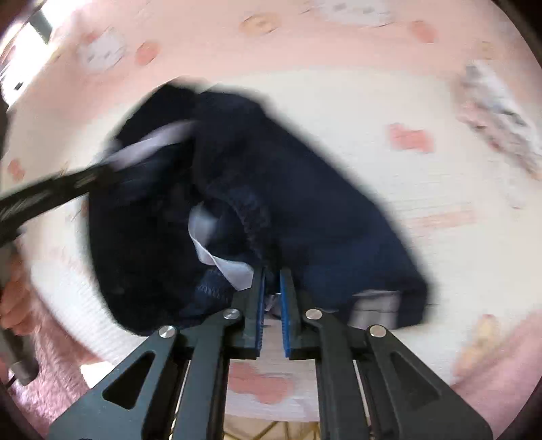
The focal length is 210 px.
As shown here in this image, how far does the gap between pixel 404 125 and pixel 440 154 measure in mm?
51

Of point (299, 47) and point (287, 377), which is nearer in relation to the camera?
point (287, 377)

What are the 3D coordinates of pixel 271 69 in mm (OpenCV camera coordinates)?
(1, -214, 227)

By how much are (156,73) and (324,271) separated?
1.447 ft

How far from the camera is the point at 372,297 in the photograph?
0.379 ft

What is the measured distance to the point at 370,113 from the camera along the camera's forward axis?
0.182 m

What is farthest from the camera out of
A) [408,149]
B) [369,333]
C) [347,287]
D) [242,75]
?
[242,75]

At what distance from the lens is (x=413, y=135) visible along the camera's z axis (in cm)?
16.8

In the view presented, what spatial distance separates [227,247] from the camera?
131 mm

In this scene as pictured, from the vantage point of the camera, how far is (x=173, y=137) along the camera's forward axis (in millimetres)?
148

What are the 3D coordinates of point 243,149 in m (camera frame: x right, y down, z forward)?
(-0.021, -0.057, 0.147)

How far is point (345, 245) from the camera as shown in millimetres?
127

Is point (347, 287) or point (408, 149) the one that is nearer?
point (347, 287)

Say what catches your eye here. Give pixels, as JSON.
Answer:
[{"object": "pink fluffy sleeve", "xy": [51, 372]}]

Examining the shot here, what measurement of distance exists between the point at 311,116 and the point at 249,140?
8.7 cm

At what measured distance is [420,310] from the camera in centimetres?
11.1

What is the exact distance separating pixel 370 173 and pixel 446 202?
8.2 centimetres

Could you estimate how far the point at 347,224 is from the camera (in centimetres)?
13.0
